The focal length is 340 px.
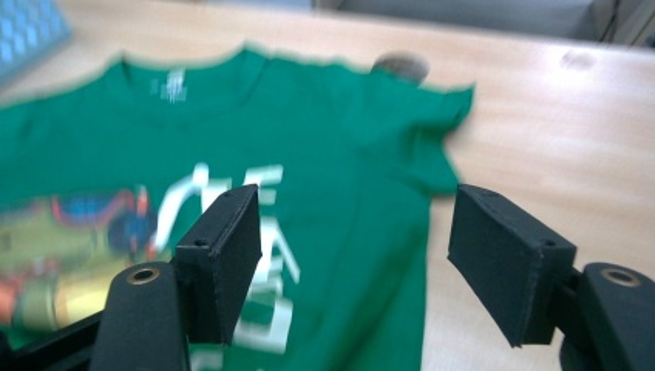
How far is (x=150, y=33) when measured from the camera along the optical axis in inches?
14.42

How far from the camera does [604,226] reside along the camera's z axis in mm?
191

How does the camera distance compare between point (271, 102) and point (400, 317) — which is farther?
point (271, 102)

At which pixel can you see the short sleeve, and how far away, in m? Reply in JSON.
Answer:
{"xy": [441, 132], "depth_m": 0.243}

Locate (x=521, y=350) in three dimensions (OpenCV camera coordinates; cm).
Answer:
(9.0, 7.7, 15.5)

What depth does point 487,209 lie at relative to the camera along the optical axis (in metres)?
0.083

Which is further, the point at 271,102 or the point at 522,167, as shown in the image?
the point at 271,102

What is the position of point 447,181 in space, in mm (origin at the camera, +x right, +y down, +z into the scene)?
(77, -2, 214)

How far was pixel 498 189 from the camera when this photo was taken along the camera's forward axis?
211 millimetres

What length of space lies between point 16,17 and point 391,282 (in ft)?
1.350

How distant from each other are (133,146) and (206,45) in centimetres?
14.7

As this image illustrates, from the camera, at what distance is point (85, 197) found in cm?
22.0

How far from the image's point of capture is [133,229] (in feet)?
0.657

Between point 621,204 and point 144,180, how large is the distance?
0.303 meters

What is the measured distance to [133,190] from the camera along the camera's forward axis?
8.78 inches

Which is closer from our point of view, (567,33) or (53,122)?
(53,122)

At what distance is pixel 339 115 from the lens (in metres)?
0.260

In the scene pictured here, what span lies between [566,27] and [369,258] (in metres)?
1.663
